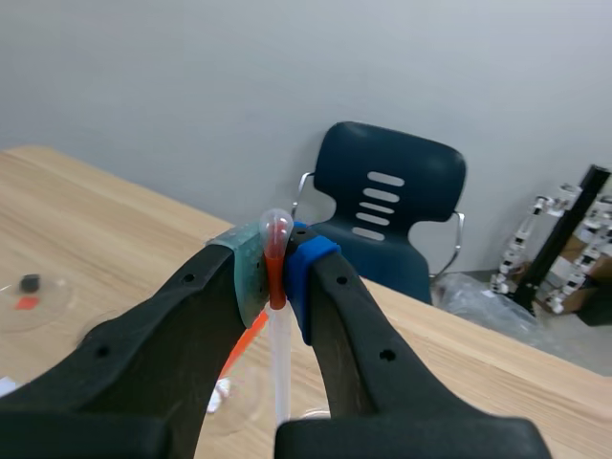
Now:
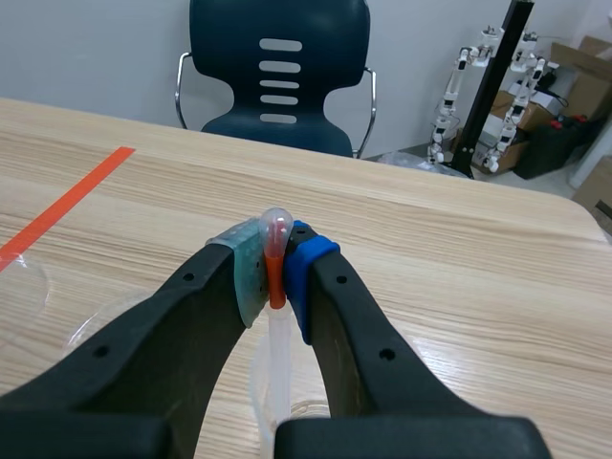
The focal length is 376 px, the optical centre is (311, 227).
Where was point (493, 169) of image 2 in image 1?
[556, 311]
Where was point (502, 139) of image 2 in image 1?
[569, 283]
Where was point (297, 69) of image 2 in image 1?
[396, 199]
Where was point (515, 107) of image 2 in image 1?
[586, 257]
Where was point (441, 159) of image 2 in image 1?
[505, 290]
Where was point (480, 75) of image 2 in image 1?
[553, 222]
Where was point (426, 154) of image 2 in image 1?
[489, 280]
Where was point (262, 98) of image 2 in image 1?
[358, 214]
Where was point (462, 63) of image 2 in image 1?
[537, 210]
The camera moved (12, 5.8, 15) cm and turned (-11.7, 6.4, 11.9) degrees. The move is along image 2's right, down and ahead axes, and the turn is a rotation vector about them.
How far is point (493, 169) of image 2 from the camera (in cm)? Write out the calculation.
In image 1: (556, 311)
Lens distortion: small
Without the rotation = (556, 311) rotated by (11.7, -6.4, -11.9) degrees = (501, 187)
Parallax in y = 187 - 169 = 18 px
Pixels from centre = 187 - 227 = -40 px
Depth = (focal length * move down - pixels from centre * move ahead) / parallax = (376 * 5.8 - (-40) * 15) / 18 = (2180.8 - (-600)) / 18 = 2780.8 / 18 = 154.5 cm
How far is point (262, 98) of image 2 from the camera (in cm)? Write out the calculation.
In image 1: (358, 214)
Lens distortion: small
Without the rotation = (358, 214) rotated by (11.7, -6.4, -11.9) degrees = (305, 131)
Parallax in x = 305 - 262 = 43 px
Pixels from centre = 305 - 311 = -6 px
Depth = (focal length * move right - pixels from centre * move ahead) / parallax = (376 * 12 - (-6) * 15) / 43 = (4512 - (-90)) / 43 = 4602 / 43 = 107.0 cm
